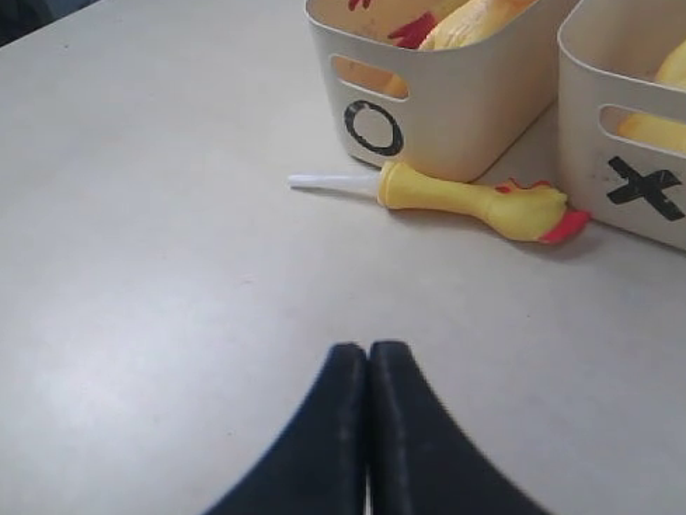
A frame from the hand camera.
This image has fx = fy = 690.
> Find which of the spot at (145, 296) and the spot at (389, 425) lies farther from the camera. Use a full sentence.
Of the spot at (145, 296) and the spot at (389, 425), the one sitting further away is the spot at (145, 296).
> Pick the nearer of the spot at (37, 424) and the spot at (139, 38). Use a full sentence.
Depth-wise, of the spot at (37, 424) and the spot at (139, 38), the nearer is the spot at (37, 424).
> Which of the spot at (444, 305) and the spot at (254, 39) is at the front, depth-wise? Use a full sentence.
Comparing the spot at (444, 305) and the spot at (254, 39), the smaller distance from the camera belongs to the spot at (444, 305).
